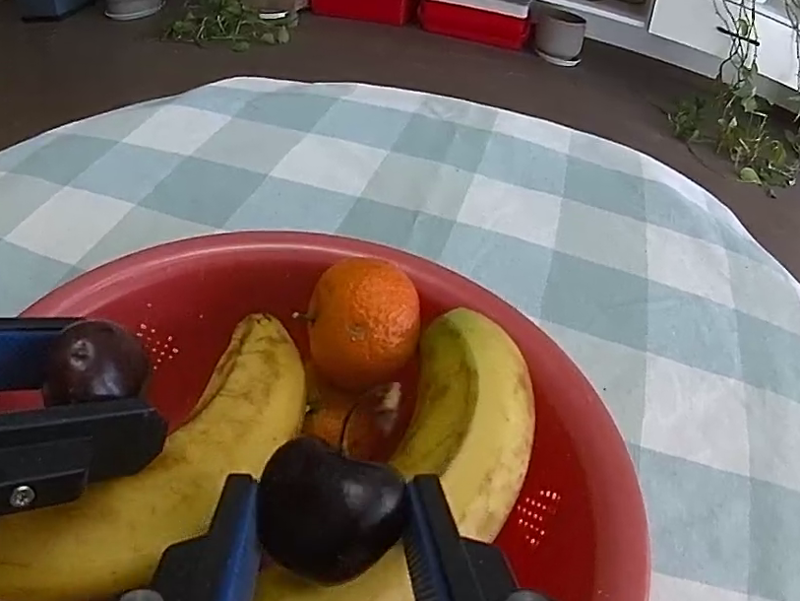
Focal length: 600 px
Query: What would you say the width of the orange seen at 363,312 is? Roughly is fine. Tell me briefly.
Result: It measures about 31 mm.
